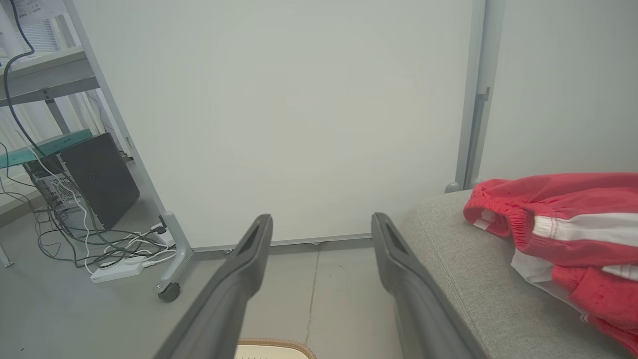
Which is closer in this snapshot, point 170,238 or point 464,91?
point 464,91

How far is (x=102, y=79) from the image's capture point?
0.645 m

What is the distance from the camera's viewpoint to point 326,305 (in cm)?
70.9

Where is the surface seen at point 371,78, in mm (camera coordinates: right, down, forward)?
(134, -313, 630)

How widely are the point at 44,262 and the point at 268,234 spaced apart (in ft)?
5.596

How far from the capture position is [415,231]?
43.9 cm

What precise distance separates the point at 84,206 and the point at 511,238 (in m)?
1.768

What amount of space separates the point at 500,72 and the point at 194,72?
2.596 feet

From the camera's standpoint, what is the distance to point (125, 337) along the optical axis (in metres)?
0.703

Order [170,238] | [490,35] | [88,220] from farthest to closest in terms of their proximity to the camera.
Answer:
[88,220] → [170,238] → [490,35]

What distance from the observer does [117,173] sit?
1563 millimetres

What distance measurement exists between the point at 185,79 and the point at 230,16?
199 millimetres

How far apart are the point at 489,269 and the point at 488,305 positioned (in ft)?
0.172

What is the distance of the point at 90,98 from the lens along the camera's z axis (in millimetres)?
2596

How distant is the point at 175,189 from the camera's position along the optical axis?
80.5 cm

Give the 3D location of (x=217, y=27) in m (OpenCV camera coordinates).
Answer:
(-0.249, -0.419, 0.585)

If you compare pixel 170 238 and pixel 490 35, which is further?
pixel 170 238

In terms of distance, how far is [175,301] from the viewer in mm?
804

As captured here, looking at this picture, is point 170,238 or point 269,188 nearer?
point 269,188

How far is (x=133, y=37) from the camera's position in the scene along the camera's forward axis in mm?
598

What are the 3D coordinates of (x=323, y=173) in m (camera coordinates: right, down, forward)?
(0.014, -0.080, 0.759)

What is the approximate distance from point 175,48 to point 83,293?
0.957 metres

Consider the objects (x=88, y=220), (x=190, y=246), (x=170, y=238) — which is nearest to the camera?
(x=190, y=246)
